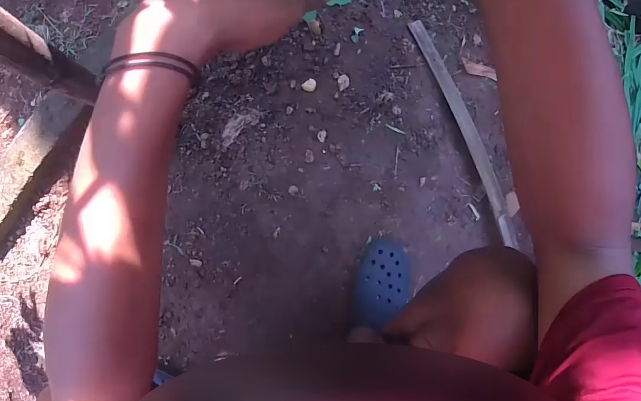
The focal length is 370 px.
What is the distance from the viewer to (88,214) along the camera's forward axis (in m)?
0.156

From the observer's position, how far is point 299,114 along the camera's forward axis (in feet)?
2.086

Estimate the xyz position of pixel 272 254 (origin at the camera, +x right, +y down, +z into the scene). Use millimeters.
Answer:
(-87, 97, 654)

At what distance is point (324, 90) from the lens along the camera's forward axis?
0.638 metres

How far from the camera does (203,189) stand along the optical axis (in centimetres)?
61.3

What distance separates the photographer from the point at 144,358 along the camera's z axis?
215 mm

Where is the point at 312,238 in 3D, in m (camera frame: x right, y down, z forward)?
(-0.015, 0.070, 0.675)

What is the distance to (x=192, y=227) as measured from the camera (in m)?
0.614

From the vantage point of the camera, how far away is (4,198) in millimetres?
441

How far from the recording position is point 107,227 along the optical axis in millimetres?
159

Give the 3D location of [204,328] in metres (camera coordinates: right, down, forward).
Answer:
(-0.213, 0.237, 0.626)

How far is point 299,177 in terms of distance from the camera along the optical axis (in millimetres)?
657

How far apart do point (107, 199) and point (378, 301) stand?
1.868 feet

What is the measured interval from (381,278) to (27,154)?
2.164ft
